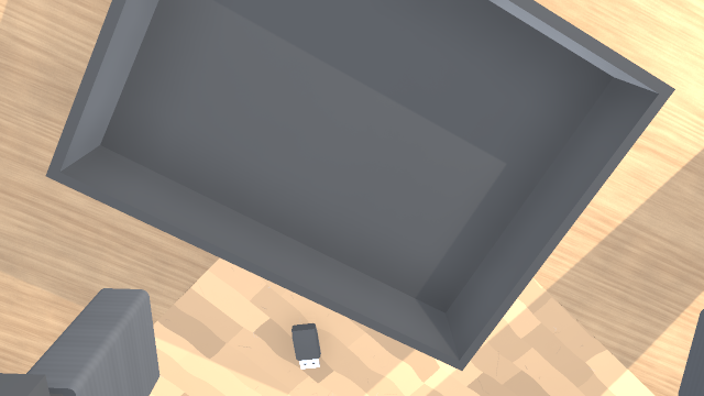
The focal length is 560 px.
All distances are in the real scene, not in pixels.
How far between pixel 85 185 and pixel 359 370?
0.23m

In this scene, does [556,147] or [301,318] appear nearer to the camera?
[556,147]

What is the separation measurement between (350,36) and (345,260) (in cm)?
14.8

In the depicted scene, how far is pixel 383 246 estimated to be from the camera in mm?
383

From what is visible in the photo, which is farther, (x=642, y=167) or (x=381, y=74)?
(x=642, y=167)

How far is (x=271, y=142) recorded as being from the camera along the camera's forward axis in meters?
0.36

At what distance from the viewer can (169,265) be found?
391 mm

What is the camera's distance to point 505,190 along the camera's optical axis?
0.37m

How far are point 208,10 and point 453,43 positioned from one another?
0.14 m

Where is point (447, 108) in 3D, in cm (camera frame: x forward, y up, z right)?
(34.9, 5.6, 5.9)

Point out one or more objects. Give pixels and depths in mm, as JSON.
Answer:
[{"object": "bin", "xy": [359, 146], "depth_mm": 358}, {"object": "plug", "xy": [306, 345], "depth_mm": 406}]

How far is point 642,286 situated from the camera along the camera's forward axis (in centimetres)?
40.0

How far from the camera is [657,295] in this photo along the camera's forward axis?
0.40 m

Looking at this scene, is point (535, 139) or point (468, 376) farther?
point (468, 376)

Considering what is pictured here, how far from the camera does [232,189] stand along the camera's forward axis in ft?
1.21

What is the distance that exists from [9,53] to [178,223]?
5.83 inches

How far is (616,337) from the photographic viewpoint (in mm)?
415

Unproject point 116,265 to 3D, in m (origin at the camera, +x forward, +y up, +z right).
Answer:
(0.391, -0.047, -0.164)
